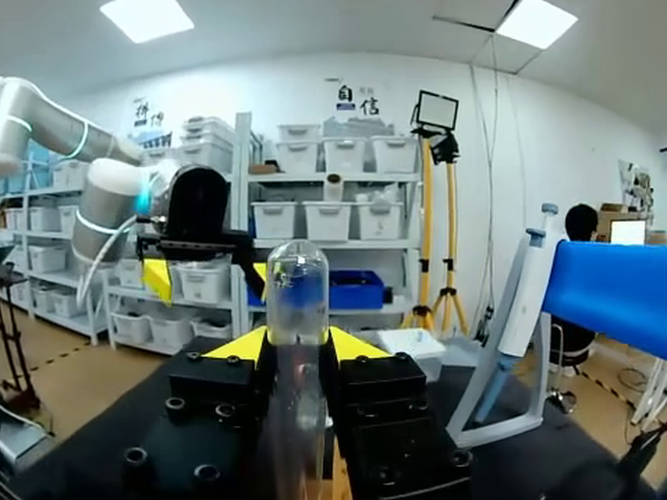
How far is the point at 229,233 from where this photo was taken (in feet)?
1.07

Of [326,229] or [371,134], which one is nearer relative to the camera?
[326,229]

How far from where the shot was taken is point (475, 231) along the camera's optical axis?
2.32 m

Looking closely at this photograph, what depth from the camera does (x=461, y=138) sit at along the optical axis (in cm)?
228.7

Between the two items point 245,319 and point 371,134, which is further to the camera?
point 371,134

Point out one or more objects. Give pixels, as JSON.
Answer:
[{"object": "clear glass test tube", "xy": [297, 301]}]

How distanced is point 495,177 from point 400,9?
1.62 metres

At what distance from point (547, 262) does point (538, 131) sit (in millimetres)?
3080

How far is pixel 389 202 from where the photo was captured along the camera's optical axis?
1692mm

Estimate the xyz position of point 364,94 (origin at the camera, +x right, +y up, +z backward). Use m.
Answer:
(0.292, 1.324, -2.264)

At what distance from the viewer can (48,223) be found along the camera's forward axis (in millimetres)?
1880

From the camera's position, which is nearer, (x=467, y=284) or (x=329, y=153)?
(x=329, y=153)

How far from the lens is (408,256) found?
89.17 inches

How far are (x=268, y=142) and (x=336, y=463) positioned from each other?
2.39m

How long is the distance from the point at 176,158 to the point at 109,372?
1649 mm

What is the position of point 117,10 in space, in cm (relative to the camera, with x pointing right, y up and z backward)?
(-149.4, 169.2, -111.5)

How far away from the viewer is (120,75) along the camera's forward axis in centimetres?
208.0

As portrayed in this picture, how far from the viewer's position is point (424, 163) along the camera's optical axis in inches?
67.11
